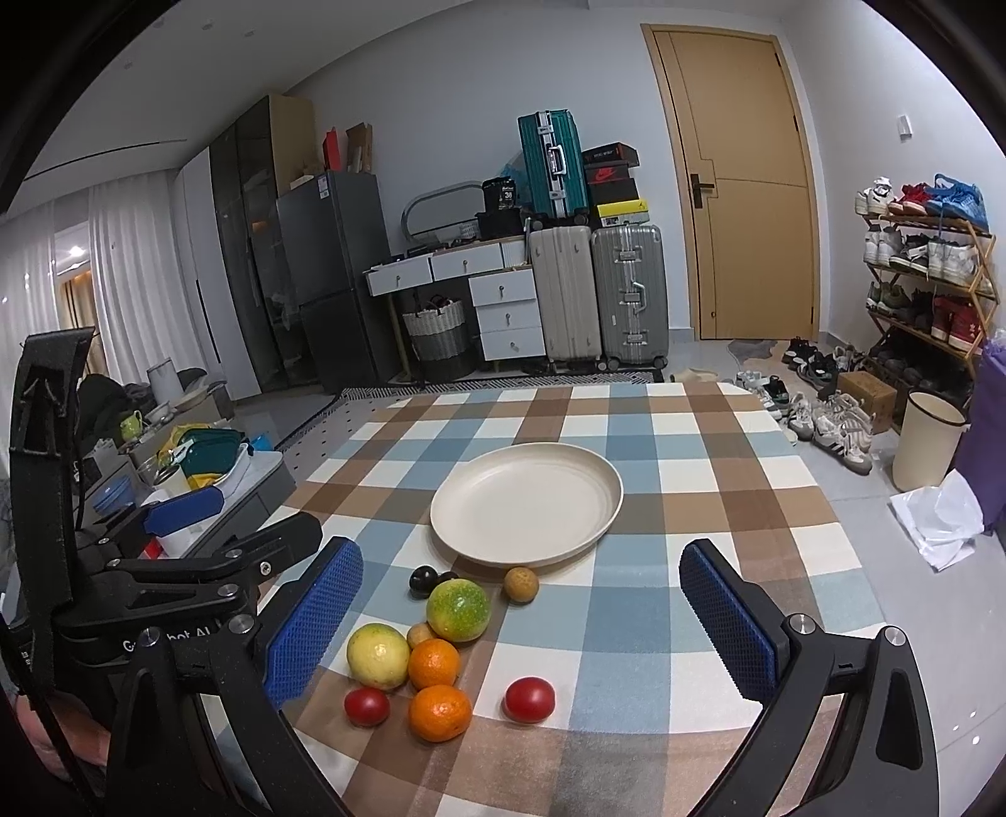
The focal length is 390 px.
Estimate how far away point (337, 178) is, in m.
1.71
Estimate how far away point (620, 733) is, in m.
0.18
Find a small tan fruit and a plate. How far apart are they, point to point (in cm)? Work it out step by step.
Small tan fruit: pixel (522, 582), depth ≈ 28.9 cm
Plate: pixel (532, 503), depth ≈ 40.7 cm
Offset across the image ≈ 4.5 cm
Depth offset = 40.7 - 28.9 = 11.8 cm
Distance = √(offset across the image² + depth offset²) = √(4.5² + 11.8²) = 12.6 cm
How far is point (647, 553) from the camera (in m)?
0.32
